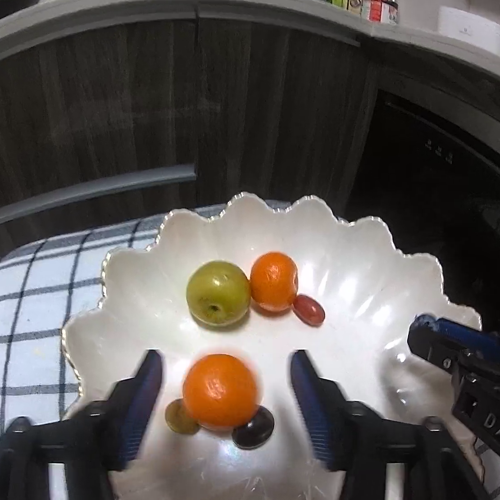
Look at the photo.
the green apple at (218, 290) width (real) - 1.8in
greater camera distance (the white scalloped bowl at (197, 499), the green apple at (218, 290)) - the green apple
